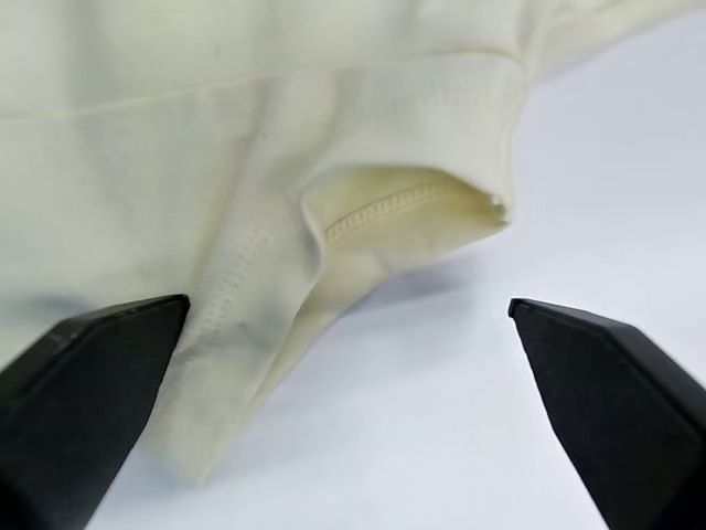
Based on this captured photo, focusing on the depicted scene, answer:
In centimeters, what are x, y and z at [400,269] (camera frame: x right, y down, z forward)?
(1.5, -0.4, 10.3)

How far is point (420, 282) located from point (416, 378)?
32mm

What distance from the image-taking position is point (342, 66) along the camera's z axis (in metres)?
0.10

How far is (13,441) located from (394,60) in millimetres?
118

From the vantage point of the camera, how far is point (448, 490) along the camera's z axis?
0.358 ft

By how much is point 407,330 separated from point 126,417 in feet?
0.26

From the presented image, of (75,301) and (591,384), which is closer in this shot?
(591,384)

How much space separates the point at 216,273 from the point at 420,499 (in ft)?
0.31

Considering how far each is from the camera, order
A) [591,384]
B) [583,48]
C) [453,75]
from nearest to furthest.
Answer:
[591,384], [453,75], [583,48]

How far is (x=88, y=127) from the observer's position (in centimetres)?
10.0

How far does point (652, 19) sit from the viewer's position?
0.12 m

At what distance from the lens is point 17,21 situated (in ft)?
0.32

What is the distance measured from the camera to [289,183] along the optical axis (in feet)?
0.30

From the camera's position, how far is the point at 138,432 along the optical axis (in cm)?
7.8

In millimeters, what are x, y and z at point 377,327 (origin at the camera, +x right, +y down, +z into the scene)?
(8, 14, 108)

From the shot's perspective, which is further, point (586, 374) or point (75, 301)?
point (75, 301)

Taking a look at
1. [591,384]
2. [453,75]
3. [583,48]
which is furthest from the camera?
[583,48]

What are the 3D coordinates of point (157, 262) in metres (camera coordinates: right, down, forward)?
(-0.057, -0.006, 0.099)

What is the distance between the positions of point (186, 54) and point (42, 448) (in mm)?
108

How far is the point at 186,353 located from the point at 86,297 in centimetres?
3.4

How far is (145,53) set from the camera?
10.2 cm

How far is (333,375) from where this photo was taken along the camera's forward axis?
10.7 cm

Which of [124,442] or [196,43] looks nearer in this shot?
[124,442]
